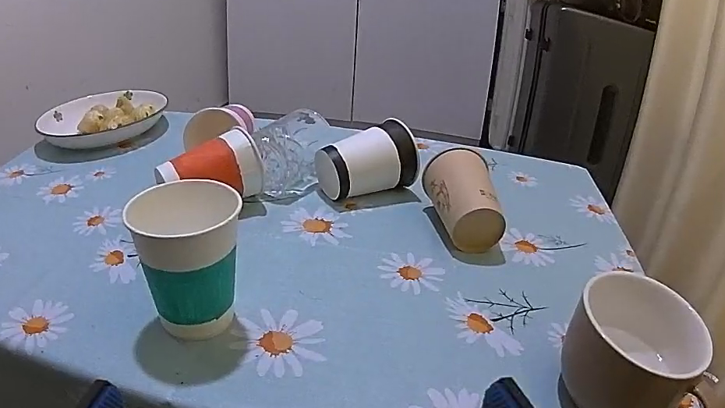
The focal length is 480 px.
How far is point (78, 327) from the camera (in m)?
0.326
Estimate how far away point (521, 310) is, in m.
0.349
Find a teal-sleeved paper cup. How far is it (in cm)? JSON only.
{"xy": [186, 291], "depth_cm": 29.1}
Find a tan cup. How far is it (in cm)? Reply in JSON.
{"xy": [459, 189], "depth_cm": 40.5}
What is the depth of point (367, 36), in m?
1.581
